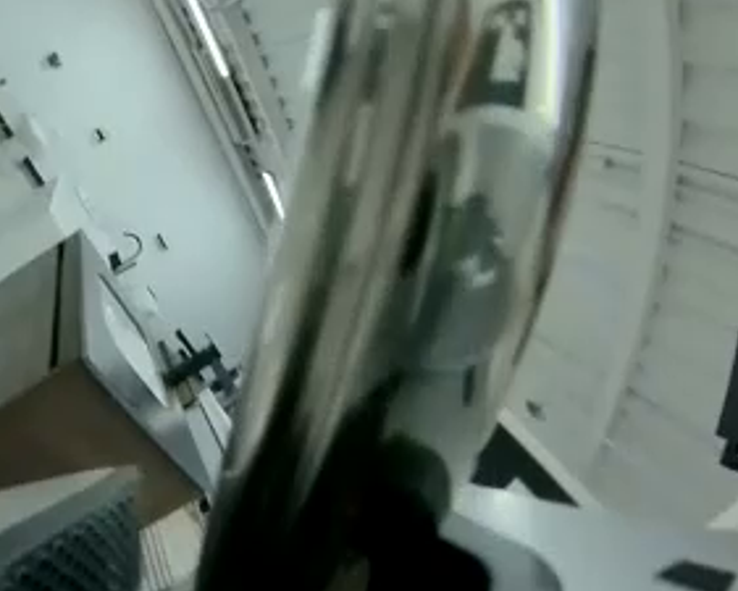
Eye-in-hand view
I want the one farther from the camera, pixel (182, 11) or pixel (206, 295). Tell me briefly. -> Pixel (206, 295).
depth of pixel (208, 274)
Answer in centimetres. Answer in a sentence. -> I'd estimate 569cm.
How far into the scene is pixel (203, 266), counting from the camera, in centimetres? Tell me briefly. -> Roughly 561cm from the viewpoint.
Depth reading at pixel (261, 256), in centimetres? Tell me briefly. -> 613cm from the camera.
What's the distance from my viewpoint to pixel (229, 219), in centimetres? Tell me briefly. -> Estimated at 562cm.
Are the camera and pixel (203, 358) more than 200cm apart? Yes or no? -> no
